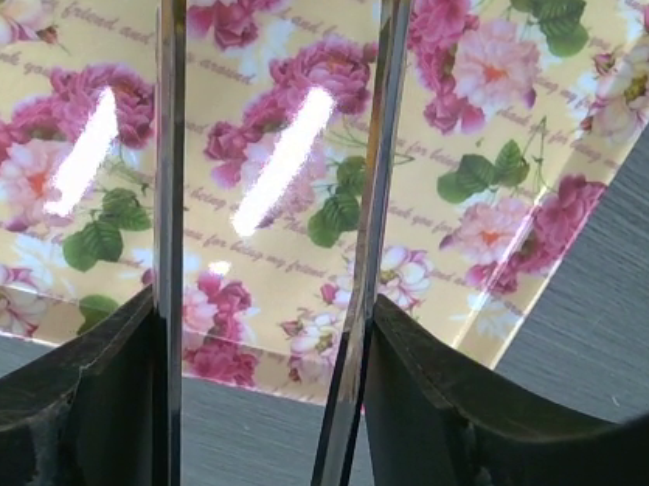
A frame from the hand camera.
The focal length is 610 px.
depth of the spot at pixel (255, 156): 8 inches.
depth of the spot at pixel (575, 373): 12 inches.
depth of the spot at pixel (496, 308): 10 inches.
